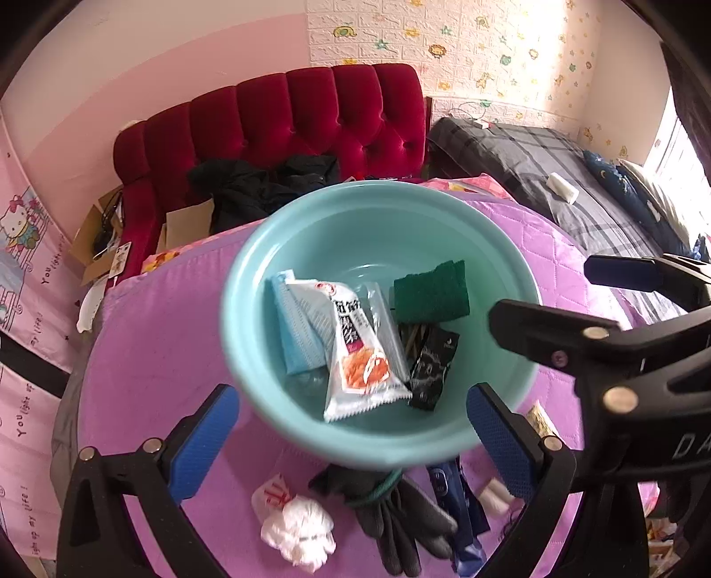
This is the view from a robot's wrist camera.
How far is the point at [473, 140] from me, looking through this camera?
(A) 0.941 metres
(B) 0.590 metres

A

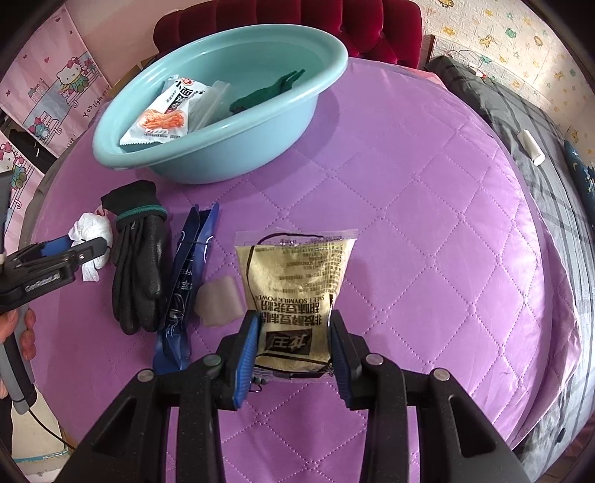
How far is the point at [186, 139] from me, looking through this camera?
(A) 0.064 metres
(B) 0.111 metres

B

